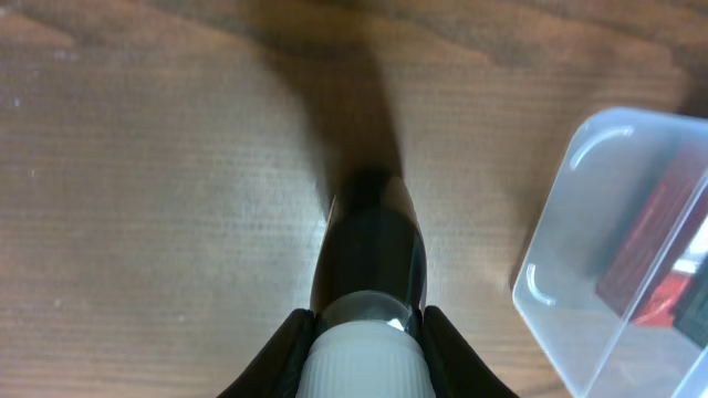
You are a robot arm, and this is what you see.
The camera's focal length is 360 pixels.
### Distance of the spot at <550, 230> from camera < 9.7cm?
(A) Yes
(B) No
(B) No

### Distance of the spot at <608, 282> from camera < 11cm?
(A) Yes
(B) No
(B) No

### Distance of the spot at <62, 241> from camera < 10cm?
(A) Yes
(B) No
(B) No

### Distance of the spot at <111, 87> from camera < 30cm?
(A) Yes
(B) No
(A) Yes

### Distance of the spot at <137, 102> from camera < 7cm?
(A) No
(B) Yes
(A) No

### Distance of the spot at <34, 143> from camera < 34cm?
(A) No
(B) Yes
(B) Yes

